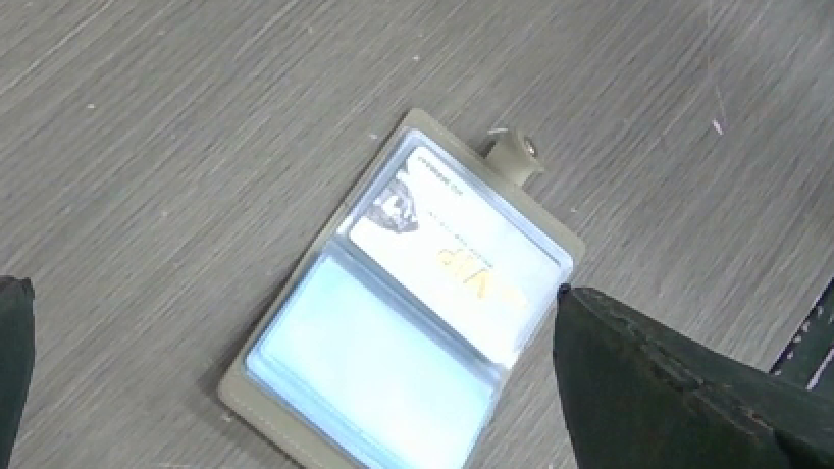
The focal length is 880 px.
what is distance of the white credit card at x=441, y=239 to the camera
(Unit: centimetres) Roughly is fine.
38

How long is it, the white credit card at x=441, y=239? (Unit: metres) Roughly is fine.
0.09

